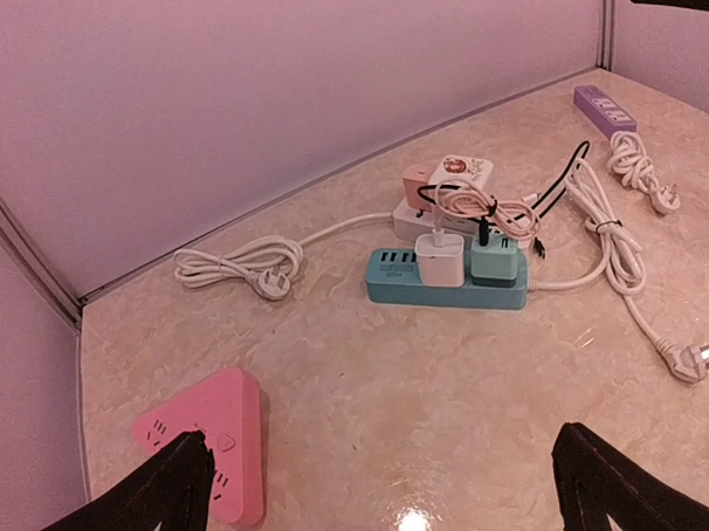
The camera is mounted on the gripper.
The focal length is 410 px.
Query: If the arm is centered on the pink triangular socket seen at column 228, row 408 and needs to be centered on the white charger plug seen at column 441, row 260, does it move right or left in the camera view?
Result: right
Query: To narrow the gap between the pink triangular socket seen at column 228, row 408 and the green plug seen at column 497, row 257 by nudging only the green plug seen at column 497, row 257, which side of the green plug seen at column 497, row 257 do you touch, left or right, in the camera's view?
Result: right
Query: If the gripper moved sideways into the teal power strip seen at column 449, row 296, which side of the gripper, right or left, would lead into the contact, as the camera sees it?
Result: right
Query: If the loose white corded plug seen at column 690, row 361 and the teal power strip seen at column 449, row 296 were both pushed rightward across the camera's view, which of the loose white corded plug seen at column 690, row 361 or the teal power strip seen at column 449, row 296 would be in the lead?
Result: the loose white corded plug
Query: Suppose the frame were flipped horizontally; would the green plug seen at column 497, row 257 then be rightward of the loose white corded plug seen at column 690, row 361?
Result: yes
